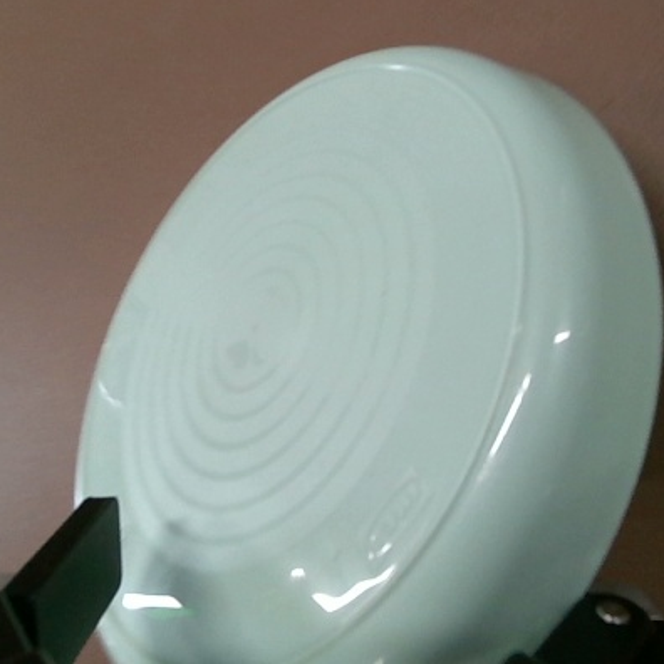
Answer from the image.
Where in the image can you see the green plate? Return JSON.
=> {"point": [366, 346]}
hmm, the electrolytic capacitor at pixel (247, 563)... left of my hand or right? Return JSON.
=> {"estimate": null}
